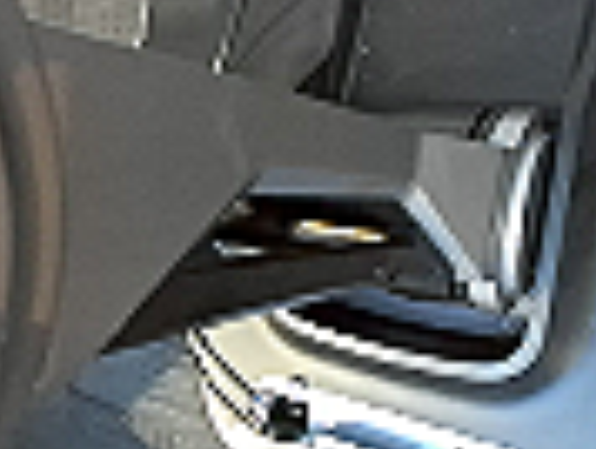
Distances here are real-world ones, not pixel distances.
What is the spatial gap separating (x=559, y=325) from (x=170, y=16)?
47.0cm

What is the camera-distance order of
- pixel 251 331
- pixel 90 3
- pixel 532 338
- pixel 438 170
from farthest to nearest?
1. pixel 90 3
2. pixel 251 331
3. pixel 532 338
4. pixel 438 170

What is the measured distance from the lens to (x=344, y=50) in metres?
0.523

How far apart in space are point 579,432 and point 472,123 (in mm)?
225

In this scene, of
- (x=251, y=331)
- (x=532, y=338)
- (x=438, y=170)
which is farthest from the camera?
(x=251, y=331)

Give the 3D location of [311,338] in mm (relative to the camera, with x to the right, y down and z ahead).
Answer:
(11, 94, 476)

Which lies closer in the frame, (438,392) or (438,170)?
(438,170)

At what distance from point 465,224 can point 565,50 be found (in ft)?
0.753

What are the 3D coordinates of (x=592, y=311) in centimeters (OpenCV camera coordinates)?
(20.1, 6.0, 39.4)

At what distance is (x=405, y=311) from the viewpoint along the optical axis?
45.1cm

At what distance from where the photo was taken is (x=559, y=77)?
0.453 m

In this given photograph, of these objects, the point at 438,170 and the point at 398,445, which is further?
the point at 398,445

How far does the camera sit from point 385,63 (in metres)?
0.532

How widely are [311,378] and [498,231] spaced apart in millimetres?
219

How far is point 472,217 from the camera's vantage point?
31.3 cm

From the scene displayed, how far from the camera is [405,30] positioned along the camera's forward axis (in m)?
0.529

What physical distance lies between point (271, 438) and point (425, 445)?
0.441 feet

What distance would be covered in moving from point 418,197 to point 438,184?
18 millimetres

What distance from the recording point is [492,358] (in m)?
0.394

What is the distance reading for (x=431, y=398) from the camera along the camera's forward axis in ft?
1.421

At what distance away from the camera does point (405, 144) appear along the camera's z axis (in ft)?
0.830

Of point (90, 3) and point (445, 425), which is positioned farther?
point (90, 3)

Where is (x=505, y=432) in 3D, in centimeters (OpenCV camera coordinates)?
(15.0, 15.0, 41.0)
